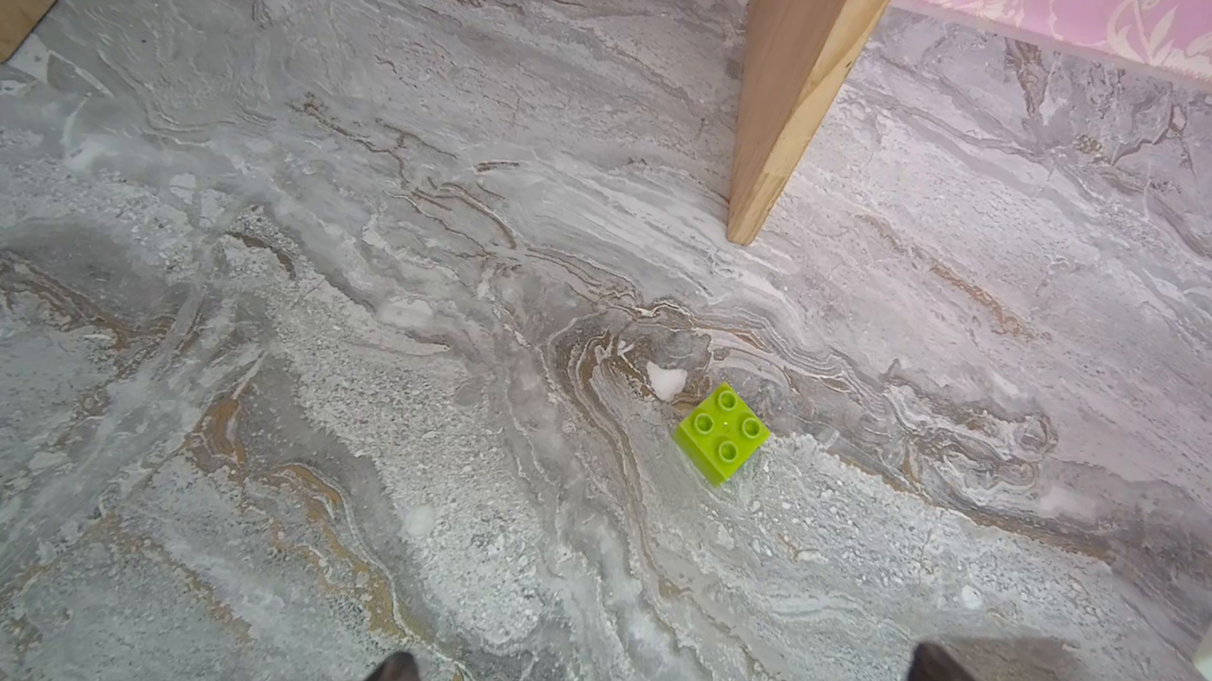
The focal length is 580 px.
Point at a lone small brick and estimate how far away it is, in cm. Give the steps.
Pixel: (722, 432)
Edge pixels: (692, 463), (748, 406)
Apparent size = √((748 − 692)² + (463 − 406)²) = 80 px
True size ≈ 3.6 cm
Distance = focal length × true size ÷ apparent size = 580 × 3.6 ÷ 80 = 26.1 cm
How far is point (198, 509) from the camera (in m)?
0.233
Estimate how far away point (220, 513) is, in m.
0.234
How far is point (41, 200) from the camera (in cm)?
26.7
